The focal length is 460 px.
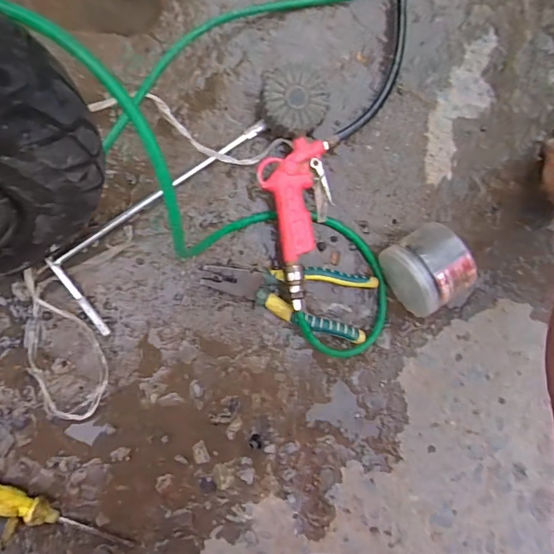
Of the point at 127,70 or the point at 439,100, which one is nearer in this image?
the point at 127,70

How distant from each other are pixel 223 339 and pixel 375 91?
0.33 metres

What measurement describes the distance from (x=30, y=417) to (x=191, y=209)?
278 millimetres

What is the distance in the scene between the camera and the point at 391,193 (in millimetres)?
538

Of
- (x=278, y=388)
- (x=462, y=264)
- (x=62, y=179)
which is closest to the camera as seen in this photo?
(x=62, y=179)

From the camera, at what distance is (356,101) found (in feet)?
1.73

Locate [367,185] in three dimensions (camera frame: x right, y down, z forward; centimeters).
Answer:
(10.5, -10.6, 53.4)

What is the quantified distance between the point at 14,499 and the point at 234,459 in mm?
227

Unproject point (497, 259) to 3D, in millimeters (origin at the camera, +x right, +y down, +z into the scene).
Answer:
(275, -22, 573)

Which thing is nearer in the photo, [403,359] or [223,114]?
[223,114]

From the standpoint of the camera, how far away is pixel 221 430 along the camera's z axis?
0.53m

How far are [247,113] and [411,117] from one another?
0.19 metres

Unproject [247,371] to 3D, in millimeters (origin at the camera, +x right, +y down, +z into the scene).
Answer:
(-34, 108, 530)

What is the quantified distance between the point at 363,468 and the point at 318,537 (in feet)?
0.33

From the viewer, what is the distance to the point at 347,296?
21.38 inches

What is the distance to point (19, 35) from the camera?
229 millimetres

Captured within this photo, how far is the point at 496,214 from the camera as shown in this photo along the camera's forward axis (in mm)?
568

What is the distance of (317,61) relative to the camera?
1.708 ft

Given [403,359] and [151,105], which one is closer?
[151,105]

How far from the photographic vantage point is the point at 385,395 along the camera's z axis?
563mm

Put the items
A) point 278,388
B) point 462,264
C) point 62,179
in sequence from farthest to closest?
point 278,388 > point 462,264 > point 62,179

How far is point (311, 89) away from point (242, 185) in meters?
0.12

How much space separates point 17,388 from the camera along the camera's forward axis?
0.49 meters
